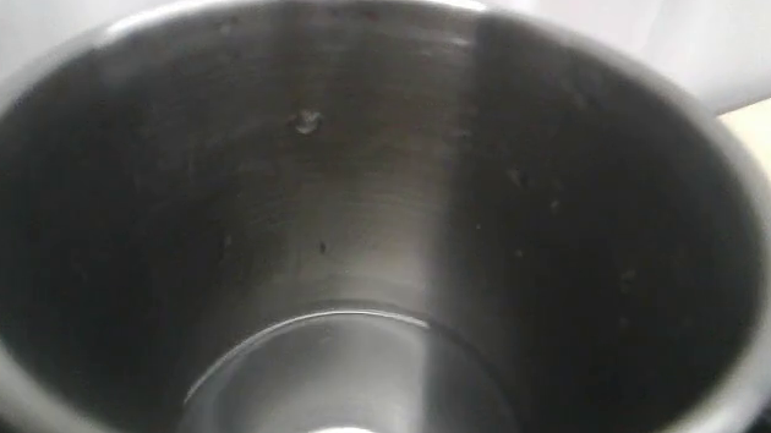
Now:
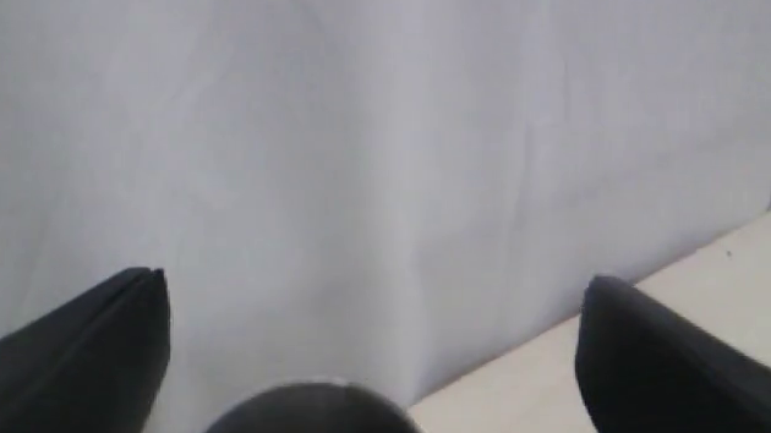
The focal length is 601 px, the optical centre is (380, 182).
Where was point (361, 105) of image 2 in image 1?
out of view
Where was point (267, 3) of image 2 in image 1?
out of view
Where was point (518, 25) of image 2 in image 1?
out of view
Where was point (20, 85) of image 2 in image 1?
out of view
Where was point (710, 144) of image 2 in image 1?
out of view
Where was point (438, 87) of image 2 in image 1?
out of view
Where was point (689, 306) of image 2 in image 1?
out of view
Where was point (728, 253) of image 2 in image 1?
out of view
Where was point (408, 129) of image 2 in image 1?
out of view
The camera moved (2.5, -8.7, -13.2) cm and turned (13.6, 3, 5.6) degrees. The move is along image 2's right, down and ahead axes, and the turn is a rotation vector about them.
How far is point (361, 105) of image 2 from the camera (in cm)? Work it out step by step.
Same point in image 1: out of view, so can't triangulate
Depth ≈ 34.2 cm
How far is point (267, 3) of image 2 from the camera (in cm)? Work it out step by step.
Same point in image 1: out of view, so can't triangulate
Depth ≈ 29.0 cm
